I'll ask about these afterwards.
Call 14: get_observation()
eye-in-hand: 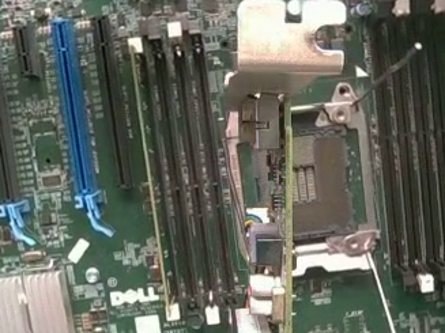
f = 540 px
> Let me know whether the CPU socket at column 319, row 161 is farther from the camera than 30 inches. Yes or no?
No.
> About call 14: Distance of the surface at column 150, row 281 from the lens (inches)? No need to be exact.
12 inches.
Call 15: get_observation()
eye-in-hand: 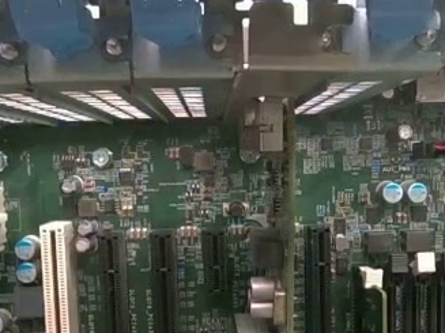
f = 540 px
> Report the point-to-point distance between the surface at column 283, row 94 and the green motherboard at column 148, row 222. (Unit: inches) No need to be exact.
4 inches.
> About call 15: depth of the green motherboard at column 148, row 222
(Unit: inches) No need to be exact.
8 inches.
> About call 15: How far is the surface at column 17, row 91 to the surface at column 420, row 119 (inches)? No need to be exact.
6 inches.
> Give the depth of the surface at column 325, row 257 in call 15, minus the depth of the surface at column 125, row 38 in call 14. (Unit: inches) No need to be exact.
-3 inches.
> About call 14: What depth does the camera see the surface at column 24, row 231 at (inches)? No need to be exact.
11 inches.
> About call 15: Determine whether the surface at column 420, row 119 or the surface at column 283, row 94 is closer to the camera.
The surface at column 283, row 94.
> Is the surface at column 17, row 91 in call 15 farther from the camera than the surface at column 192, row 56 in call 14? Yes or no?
No.
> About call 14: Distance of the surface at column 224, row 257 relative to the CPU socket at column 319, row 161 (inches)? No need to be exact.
3 inches.
